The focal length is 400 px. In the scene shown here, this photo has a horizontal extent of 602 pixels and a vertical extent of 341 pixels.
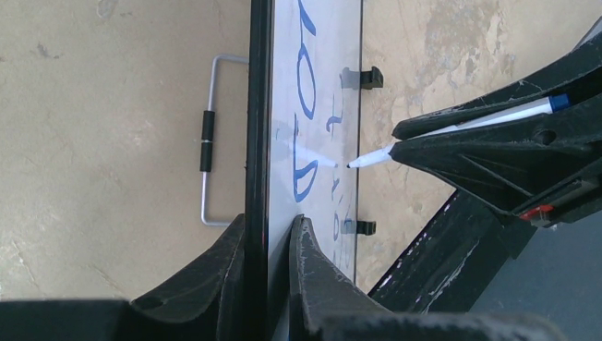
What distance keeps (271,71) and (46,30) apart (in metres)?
0.284

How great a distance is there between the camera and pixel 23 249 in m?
0.301

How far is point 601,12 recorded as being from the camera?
58.1 centimetres

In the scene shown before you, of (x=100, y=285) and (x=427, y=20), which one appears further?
(x=427, y=20)

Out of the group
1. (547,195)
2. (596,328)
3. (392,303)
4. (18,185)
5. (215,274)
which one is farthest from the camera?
(596,328)

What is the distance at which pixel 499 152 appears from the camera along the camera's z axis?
0.212 m

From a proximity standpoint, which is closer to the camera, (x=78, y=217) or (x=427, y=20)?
(x=78, y=217)

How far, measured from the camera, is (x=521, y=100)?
208mm

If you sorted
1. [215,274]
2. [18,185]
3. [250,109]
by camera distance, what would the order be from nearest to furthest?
1. [215,274]
2. [250,109]
3. [18,185]

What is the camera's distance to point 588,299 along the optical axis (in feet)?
1.856

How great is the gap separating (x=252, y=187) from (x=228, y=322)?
36 mm

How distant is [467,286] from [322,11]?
0.402m

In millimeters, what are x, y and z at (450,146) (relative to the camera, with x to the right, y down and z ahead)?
(82, -13, 218)

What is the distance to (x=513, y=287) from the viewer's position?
0.505m

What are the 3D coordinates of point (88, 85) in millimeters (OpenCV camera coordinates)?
(-173, -69, 315)

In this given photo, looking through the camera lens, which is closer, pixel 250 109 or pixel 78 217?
pixel 250 109

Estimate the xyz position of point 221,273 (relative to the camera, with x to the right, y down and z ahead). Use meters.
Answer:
(-0.018, 0.023, 0.090)

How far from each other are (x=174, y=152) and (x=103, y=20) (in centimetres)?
12.2

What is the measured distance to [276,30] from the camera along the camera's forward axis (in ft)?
0.367

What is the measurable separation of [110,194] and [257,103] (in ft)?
0.863

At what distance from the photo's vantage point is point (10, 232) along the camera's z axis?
297 millimetres

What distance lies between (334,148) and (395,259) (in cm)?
25.0

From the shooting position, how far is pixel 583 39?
1.855ft
